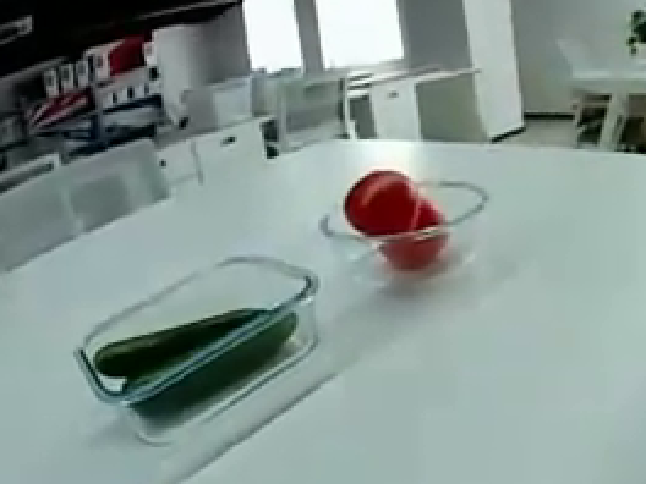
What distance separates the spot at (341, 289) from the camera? approx. 20.2 in
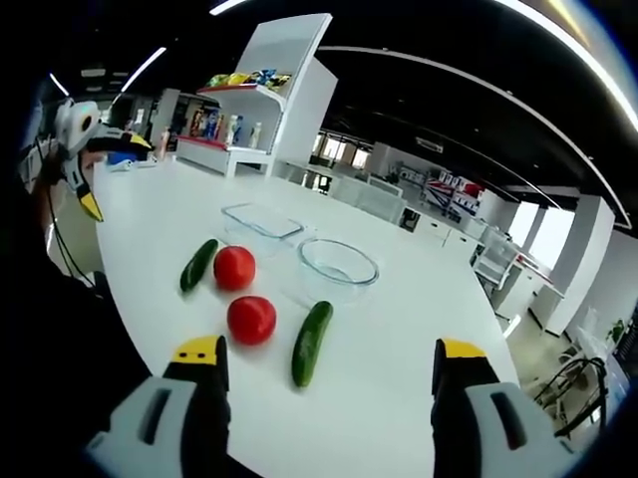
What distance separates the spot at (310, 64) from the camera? approx. 90.5 in
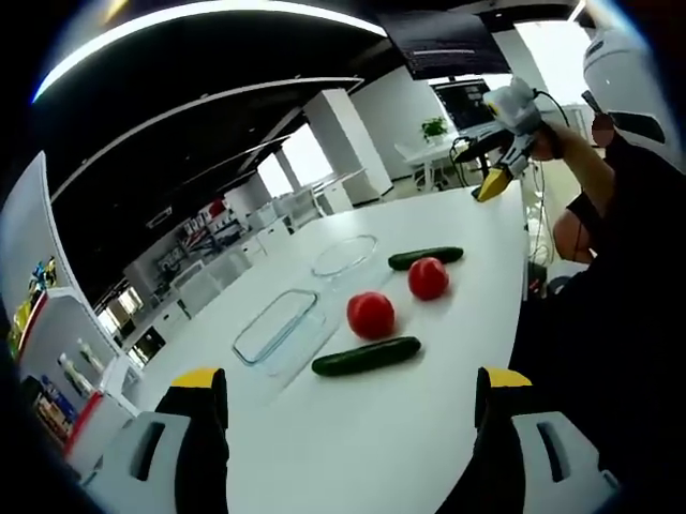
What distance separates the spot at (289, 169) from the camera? approx. 215.7 in
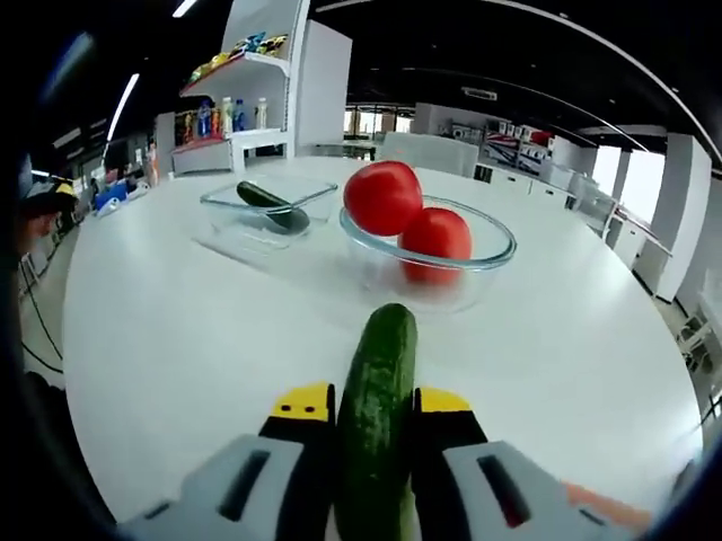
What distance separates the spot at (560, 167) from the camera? approx. 61.8 in
